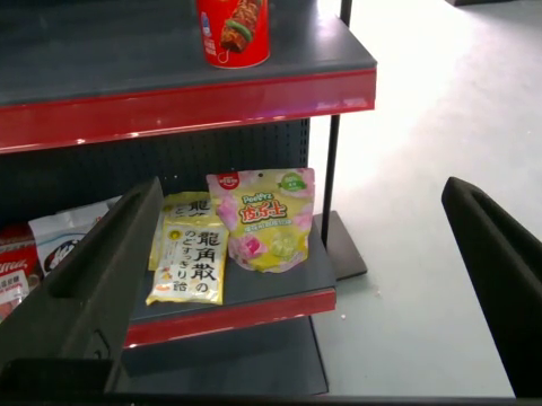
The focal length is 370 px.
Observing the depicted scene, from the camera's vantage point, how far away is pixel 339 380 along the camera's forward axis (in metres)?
1.110

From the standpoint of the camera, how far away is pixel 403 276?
4.454 feet

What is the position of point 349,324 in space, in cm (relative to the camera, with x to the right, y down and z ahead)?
(26.1, 40.5, 123.5)

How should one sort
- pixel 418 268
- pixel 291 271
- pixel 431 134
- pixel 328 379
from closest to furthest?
pixel 291 271
pixel 328 379
pixel 418 268
pixel 431 134

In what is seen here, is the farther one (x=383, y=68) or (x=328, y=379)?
(x=383, y=68)

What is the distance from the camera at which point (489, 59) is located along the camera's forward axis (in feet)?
8.417

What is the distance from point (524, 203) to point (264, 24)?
1.722 m

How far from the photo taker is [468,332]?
1215mm

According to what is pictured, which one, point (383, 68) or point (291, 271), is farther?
point (383, 68)

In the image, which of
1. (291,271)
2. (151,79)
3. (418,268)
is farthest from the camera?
(418,268)

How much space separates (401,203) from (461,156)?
506 millimetres

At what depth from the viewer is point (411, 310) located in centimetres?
126.6

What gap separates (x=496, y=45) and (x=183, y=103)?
10.346ft

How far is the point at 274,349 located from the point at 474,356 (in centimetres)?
64.4

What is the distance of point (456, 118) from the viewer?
2069 mm

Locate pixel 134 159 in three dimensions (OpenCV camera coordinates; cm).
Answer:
(-27.8, -8.9, 75.4)

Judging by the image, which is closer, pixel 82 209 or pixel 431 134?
pixel 82 209

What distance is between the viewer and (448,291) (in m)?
1.316

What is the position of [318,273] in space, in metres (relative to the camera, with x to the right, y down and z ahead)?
(0.092, 0.136, 0.714)

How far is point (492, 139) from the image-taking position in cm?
194.6

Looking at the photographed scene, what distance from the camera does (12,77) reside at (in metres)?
0.360

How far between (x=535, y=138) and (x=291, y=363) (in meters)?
1.821
